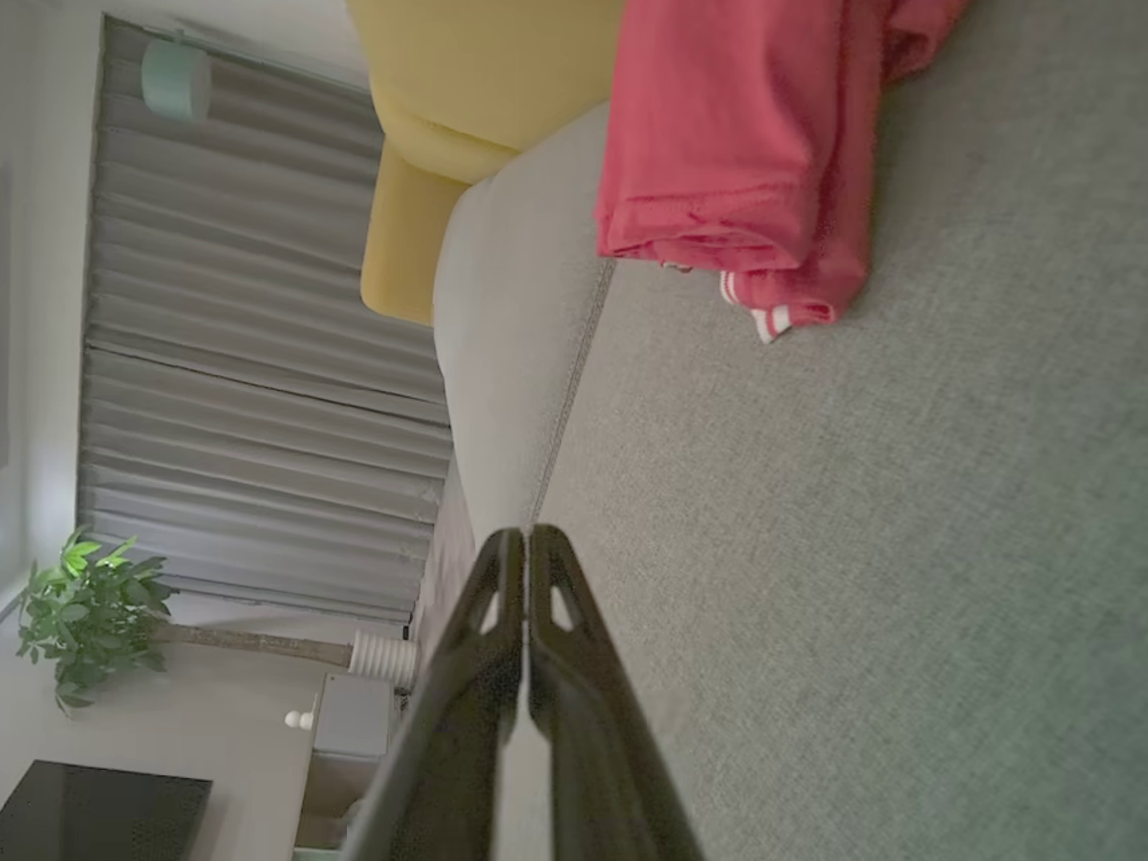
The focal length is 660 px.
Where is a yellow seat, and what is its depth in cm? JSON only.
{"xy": [485, 32], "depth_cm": 66.4}
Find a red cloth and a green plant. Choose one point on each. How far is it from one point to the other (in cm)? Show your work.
Red cloth: at (765, 43), depth ~ 15.8 cm
Green plant: at (93, 615), depth ~ 306.7 cm
Offset across the image ~ 216.6 cm
Depth offset = 306.7 - 15.8 = 290.9 cm
Total distance = sqrt(offset across the image**2 + depth offset**2) = sqrt(216.6**2 + 290.9**2) = 362.7 cm
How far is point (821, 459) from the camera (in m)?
0.175
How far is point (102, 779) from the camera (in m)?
2.640
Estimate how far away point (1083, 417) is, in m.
0.117
